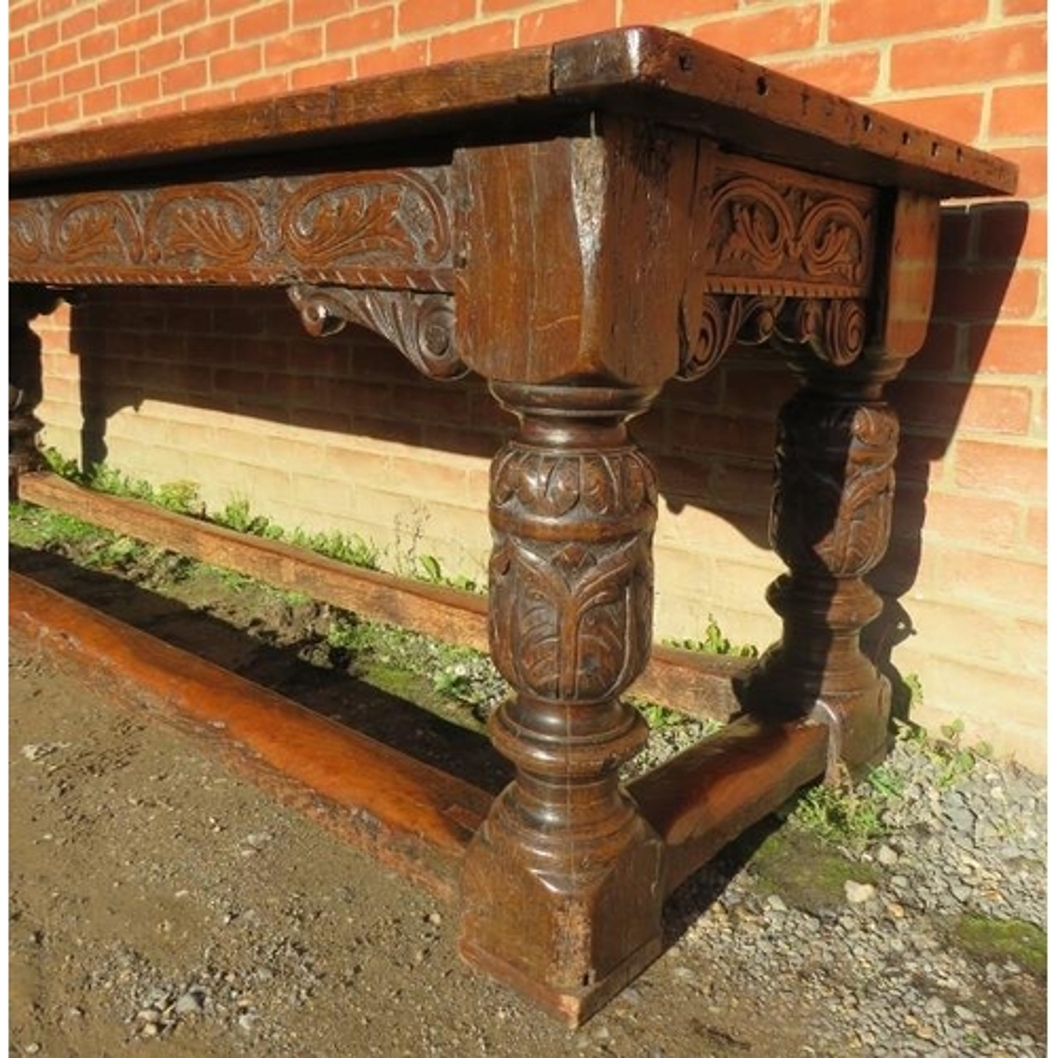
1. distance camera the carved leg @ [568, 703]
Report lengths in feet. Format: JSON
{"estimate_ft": 4.8}
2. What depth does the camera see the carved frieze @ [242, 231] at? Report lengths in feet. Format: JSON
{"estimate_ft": 5.5}
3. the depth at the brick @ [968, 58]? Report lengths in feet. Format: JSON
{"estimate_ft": 6.1}
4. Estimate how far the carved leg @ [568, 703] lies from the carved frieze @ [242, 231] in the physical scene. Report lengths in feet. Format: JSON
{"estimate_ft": 2.0}
